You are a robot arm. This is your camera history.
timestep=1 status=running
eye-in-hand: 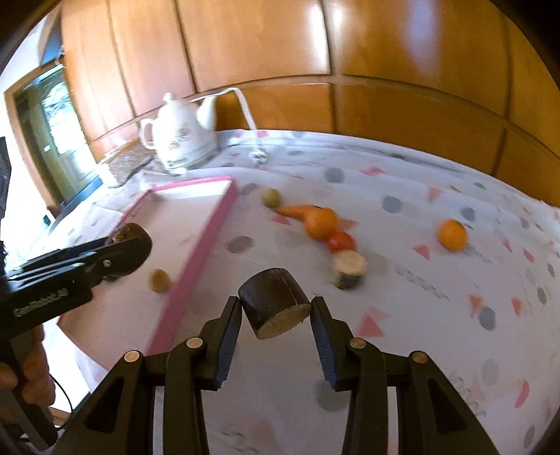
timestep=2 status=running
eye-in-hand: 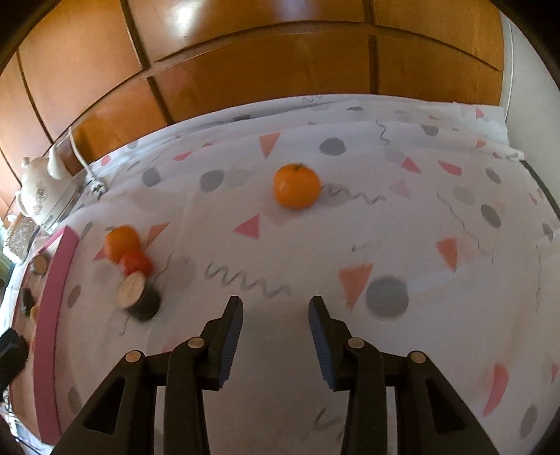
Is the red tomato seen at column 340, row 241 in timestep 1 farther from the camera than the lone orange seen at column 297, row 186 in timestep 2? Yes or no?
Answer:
yes
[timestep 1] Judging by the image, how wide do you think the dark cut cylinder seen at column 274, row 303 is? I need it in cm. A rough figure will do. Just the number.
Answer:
3
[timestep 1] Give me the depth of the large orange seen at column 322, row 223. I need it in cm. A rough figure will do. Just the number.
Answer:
22
